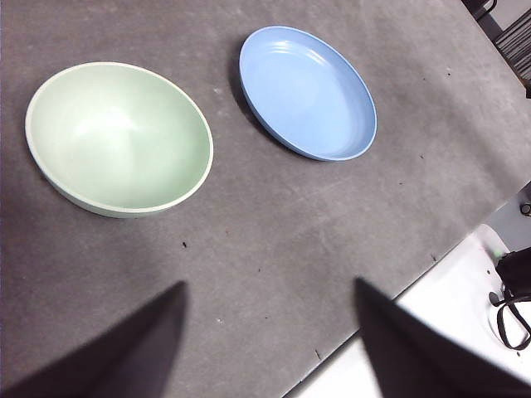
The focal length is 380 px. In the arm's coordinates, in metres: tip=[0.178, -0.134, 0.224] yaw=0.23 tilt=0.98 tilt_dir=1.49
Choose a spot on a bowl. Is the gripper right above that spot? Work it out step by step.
Bowl: at (119, 138)
Where the gripper would land: (160, 372)
Gap right in the image: about -0.069 m
Gap up in the image: about 0.186 m
Image right, in the arm's axes = (cos(yaw), sin(yaw)) = (cos(0.23), sin(0.23)) = (0.974, 0.228)
Image up, in the arm's axes = (-sin(yaw), cos(yaw)) = (-0.228, 0.974)
Move = gap right * image right + gap up * image up = -0.069 * (0.974, 0.228) + 0.186 * (-0.228, 0.974) = (-0.110, 0.165) m
Target = tip + move = (0.178, -0.134) + (-0.110, 0.165) = (0.068, 0.031) m
Distance to move = sqrt((-0.110)^2 + 0.165^2) = 0.198 m
Lined up (within 0.02 m)? 0.198 >= 0.02, so no
